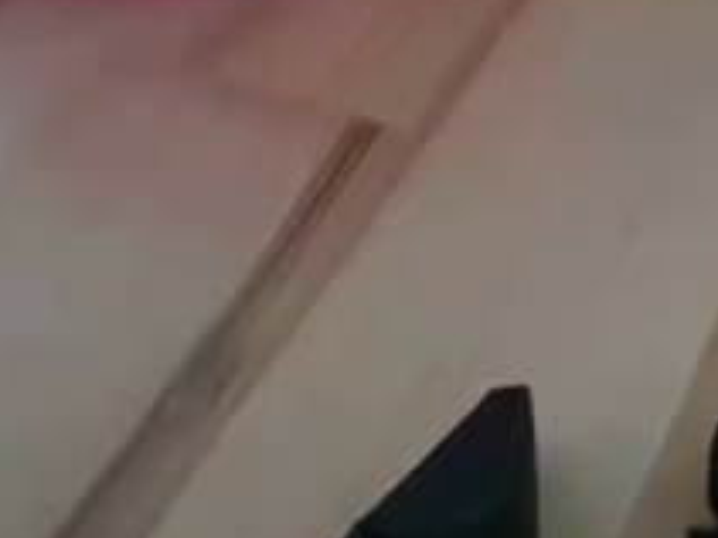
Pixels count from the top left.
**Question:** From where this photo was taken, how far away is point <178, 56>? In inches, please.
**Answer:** It's roughly 6.0 in from the lens.

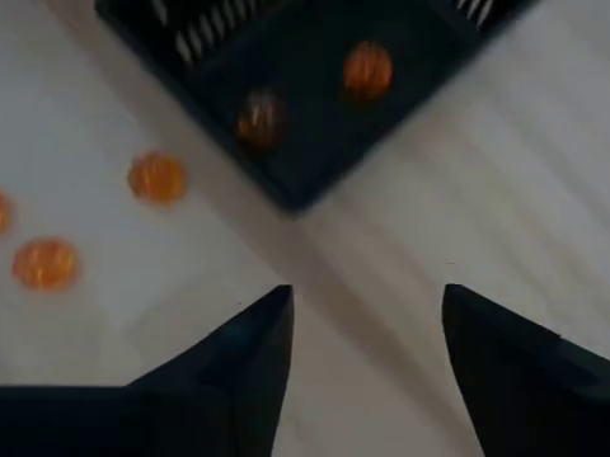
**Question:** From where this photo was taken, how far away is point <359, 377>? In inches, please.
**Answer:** It's roughly 7.2 in from the lens.

